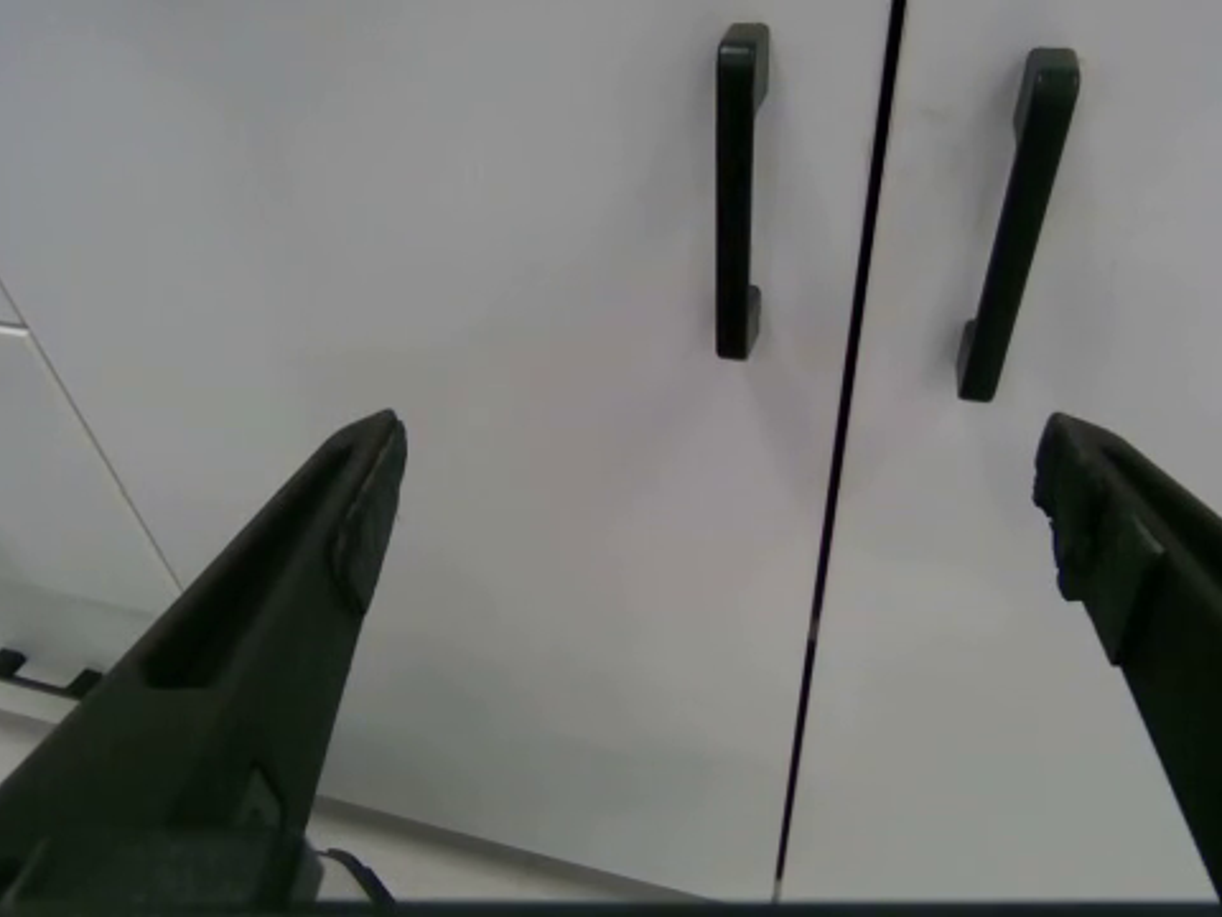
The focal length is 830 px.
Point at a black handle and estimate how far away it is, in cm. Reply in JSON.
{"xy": [1047, 92], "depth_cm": 20.5}
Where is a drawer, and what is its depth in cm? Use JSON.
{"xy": [6, 559], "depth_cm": 56.9}
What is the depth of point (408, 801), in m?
0.64
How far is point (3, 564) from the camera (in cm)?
57.5
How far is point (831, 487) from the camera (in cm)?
33.5
